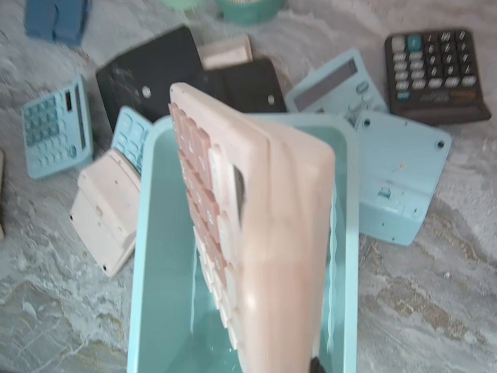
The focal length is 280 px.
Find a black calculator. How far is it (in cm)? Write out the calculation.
Position in the image: (432, 64)
Edge pixels: (387, 81), (479, 73)
Span in the image = sqrt((479 - 387)^2 + (81 - 73)^2) = 92 px
True span: about 12.3 cm
Distance = focal length * true span / span in the image = 280 * 12.3 / 92 = 37.4 cm
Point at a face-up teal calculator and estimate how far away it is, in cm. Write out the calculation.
Position in the image: (58, 135)
Edge pixels: (51, 93), (63, 170)
Span in the image = sqrt((63 - 51)^2 + (170 - 93)^2) = 78 px
True span: about 12.2 cm
Distance = focal length * true span / span in the image = 280 * 12.2 / 78 = 43.8 cm
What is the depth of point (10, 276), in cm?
45.1
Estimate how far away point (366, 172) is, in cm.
36.0
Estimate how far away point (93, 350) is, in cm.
42.6
